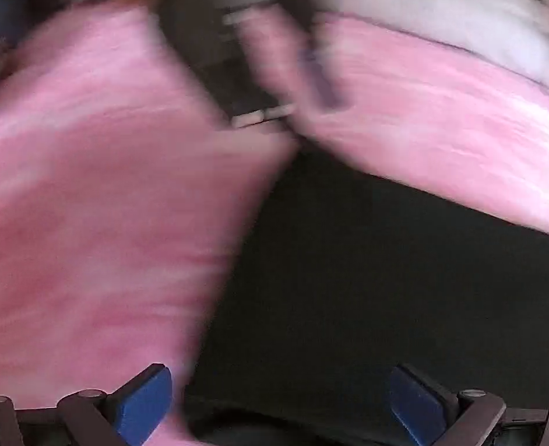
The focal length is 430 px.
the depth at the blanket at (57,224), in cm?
26.2 centimeters
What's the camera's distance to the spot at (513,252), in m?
0.302 meters
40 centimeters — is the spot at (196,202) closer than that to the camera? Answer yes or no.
Yes
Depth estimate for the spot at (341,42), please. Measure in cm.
49.2 centimeters
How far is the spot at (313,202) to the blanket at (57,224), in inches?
7.0 inches
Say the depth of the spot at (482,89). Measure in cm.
48.2 centimeters
